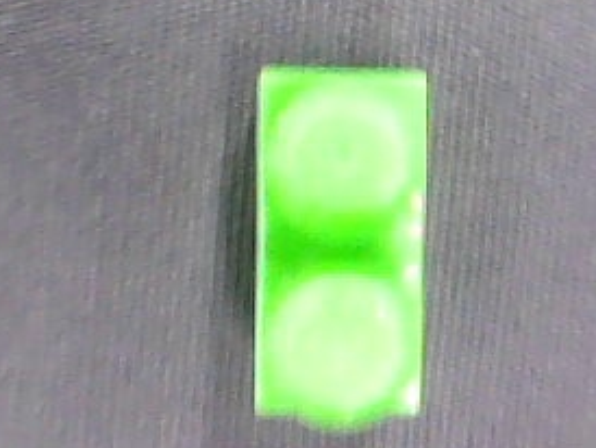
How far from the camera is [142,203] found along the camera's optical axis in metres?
0.221

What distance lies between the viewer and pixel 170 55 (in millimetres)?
218

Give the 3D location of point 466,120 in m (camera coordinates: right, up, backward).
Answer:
(0.035, 0.021, -0.219)

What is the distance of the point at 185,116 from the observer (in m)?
0.219

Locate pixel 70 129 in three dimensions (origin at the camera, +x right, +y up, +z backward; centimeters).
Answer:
(-4.5, 1.9, -22.0)

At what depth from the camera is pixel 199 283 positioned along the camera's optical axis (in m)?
0.221

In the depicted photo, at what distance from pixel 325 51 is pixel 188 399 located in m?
0.077

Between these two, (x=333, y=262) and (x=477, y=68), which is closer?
(x=333, y=262)

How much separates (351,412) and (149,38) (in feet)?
0.281

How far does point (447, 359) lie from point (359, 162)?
59 millimetres

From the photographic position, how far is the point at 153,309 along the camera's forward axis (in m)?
0.223

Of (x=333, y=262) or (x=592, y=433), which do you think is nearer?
(x=333, y=262)

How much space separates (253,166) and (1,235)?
5.3cm

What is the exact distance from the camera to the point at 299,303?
18.7 centimetres

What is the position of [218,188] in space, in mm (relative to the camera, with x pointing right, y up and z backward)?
(-16, 7, -220)

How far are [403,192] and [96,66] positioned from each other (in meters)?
0.071

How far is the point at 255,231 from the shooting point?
8.85 inches

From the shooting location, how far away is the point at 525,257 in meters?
0.222

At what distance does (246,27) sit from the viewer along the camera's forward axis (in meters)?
0.217

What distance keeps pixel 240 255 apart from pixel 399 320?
1.93 inches
